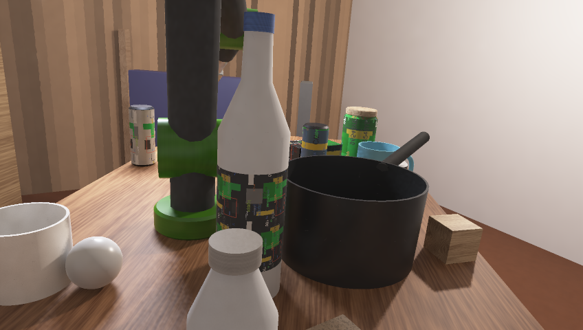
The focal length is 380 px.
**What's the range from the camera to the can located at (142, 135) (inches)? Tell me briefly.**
It's 32.6 inches away.

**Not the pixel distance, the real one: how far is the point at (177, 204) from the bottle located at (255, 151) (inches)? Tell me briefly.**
About 9.4 inches apart.

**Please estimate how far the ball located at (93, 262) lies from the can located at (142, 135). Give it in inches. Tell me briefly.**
Roughly 19.0 inches in a straight line.

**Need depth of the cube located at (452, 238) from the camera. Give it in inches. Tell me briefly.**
The depth is 20.3 inches.

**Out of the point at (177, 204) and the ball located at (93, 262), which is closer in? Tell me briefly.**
That's the ball located at (93, 262).

